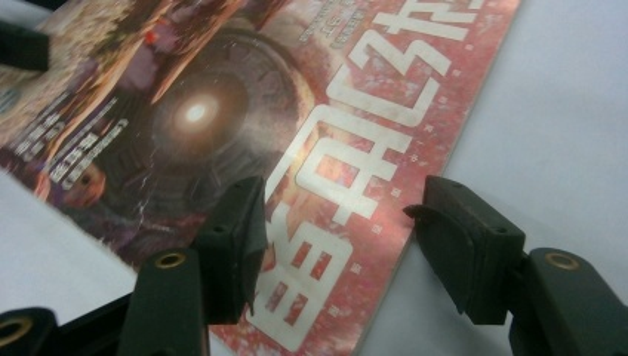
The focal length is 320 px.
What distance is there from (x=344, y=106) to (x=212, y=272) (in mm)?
74

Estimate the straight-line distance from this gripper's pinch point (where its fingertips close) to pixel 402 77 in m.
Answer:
0.05

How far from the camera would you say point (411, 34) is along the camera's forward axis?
0.13 m

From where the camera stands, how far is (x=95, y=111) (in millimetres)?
158

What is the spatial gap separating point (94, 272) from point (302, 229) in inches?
3.66

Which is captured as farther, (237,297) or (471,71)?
(471,71)

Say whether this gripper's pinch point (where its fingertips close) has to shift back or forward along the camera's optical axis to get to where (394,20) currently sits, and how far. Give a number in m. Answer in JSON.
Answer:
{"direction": "forward", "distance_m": 0.028}

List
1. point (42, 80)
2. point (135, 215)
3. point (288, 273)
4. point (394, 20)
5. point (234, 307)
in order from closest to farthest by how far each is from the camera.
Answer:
point (234, 307)
point (288, 273)
point (135, 215)
point (394, 20)
point (42, 80)

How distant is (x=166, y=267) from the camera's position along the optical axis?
61 millimetres

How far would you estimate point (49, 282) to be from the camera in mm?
131

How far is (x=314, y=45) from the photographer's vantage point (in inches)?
5.41

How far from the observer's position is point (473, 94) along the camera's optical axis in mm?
125

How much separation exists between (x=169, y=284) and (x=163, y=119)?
101 millimetres

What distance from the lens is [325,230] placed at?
0.10 m

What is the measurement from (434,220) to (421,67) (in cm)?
7.5

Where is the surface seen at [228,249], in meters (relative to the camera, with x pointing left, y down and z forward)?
(0.017, 0.015, 0.066)

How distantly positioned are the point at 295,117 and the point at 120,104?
95 millimetres

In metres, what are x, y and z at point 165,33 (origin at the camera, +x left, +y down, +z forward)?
(0.080, -0.078, 0.172)

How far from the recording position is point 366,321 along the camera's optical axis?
99mm

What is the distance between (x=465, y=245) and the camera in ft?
0.23

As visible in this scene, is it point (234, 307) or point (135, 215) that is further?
point (135, 215)

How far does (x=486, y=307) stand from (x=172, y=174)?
0.11 meters

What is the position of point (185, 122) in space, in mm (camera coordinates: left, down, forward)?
(53, -23, 134)

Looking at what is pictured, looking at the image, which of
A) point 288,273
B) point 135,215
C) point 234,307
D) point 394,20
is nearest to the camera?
point 234,307

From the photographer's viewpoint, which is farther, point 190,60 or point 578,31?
point 190,60

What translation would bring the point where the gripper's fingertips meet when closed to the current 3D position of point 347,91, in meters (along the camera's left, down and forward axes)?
(-0.004, -0.038, 0.006)

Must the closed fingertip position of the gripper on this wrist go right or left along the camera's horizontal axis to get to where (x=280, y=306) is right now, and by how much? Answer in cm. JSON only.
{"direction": "left", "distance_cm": 1.8}
